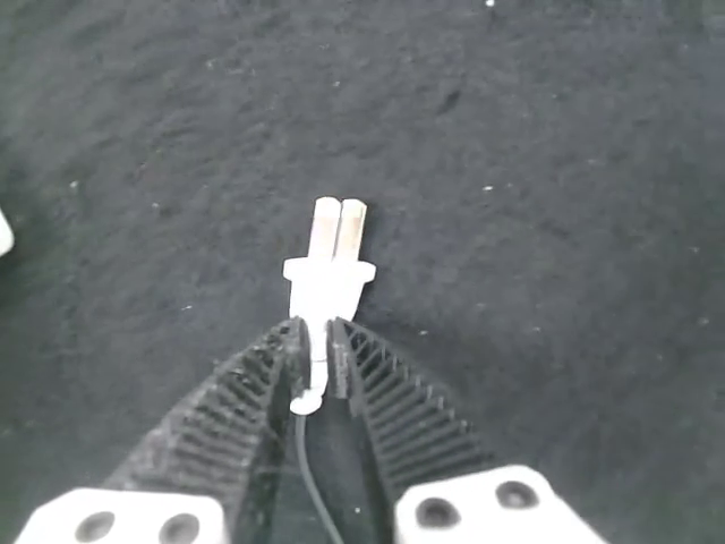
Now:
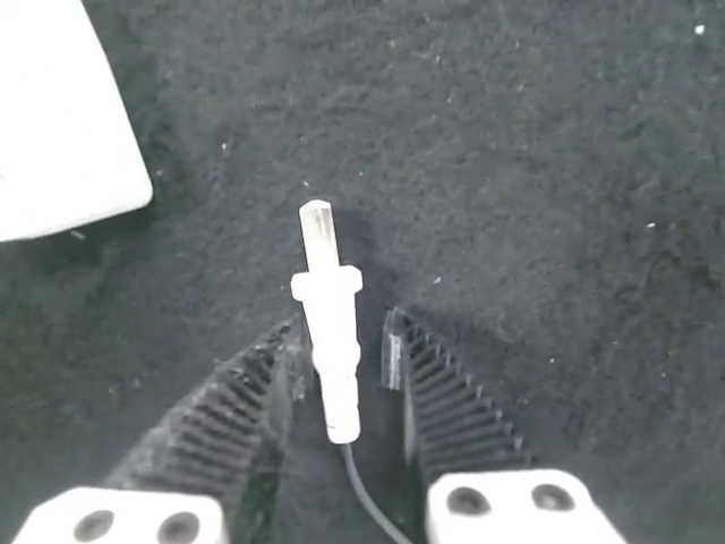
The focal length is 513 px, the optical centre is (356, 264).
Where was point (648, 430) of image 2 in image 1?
[534, 383]
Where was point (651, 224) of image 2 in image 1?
[486, 186]
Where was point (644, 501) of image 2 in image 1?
[550, 457]
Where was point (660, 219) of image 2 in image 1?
[493, 179]
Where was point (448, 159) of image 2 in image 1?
[282, 159]
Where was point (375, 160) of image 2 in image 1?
[215, 172]
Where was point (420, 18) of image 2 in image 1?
[230, 39]
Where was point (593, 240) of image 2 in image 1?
[434, 210]
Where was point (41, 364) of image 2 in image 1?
out of view
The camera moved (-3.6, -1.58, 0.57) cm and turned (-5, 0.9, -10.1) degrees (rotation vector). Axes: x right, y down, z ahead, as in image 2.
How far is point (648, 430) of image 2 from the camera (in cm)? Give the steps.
In image 1: (534, 383)
Lens distortion: small
Corrected for the turn = (534, 383) rotated by (5, -0.9, 10.1) degrees = (503, 364)
Shift in x = 503 − 648 = -145 px
Pixels from centre = 503 − 356 = 147 px
Depth = (focal length × move right − pixels from centre × move ahead) / shift = (513 × (-3.6) − 147 × 0.57) / (-145) = (-1846.8 − 83.79) / (-145) = -1930.59 / (-145) = 13.3 cm
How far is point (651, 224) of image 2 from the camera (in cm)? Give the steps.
In image 1: (486, 186)
Lens distortion: small
Corrected for the turn = (486, 186) rotated by (5, -0.9, 10.1) degrees = (495, 164)
Shift in x = 495 − 651 = -156 px
Pixels from centre = 495 − 356 = 139 px
Depth = (focal length × move right − pixels from centre × move ahead) / shift = (513 × (-3.6) − 139 × 0.57) / (-156) = (-1846.8 − 79.23) / (-156) = -1926.03 / (-156) = 12.3 cm
